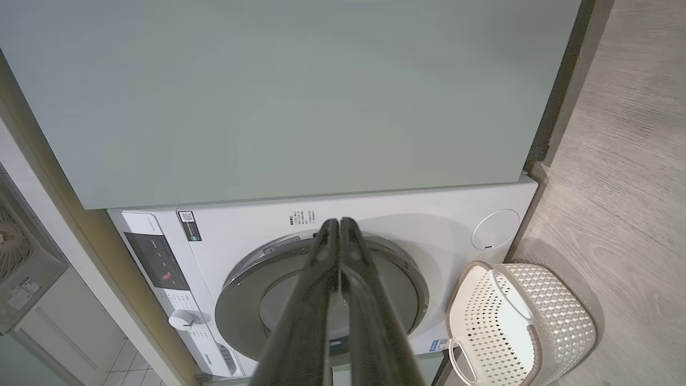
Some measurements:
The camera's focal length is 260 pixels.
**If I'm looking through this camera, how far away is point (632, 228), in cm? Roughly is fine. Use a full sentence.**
The camera sees point (632, 228) at a depth of 38 cm.

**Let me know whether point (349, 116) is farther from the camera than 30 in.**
nope

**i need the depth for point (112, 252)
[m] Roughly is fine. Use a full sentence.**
Relative to the camera, point (112, 252) sits at a depth of 0.45 m.

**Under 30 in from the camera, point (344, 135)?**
yep

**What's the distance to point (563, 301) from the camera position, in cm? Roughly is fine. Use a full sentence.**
The depth of point (563, 301) is 46 cm.

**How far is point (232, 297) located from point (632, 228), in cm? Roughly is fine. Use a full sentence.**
Measured point to point, point (232, 297) and point (632, 228) are 70 cm apart.

